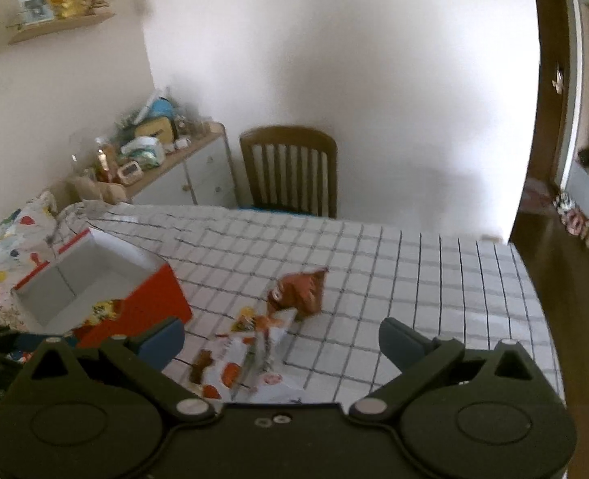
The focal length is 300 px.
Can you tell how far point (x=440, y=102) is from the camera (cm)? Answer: ~89.2 cm
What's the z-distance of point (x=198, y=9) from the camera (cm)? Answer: ~91.4 cm
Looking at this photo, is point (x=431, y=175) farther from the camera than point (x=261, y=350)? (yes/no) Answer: Yes
